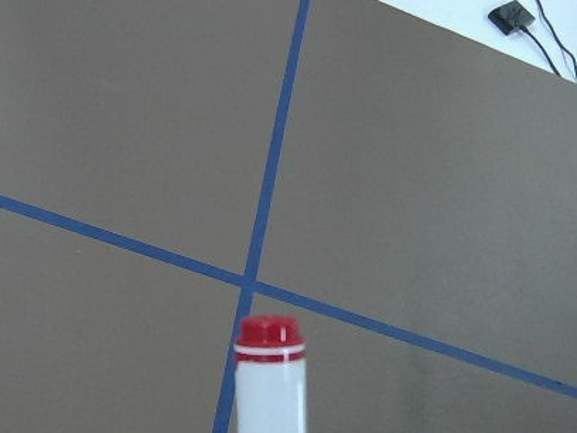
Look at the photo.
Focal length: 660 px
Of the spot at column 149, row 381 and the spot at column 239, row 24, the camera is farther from the spot at column 239, row 24.
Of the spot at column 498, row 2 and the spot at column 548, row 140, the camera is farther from the spot at column 498, row 2.
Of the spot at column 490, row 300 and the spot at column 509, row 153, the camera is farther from the spot at column 509, row 153.
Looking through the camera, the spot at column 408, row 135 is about 642mm away.
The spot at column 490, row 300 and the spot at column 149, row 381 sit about 302mm from each other.
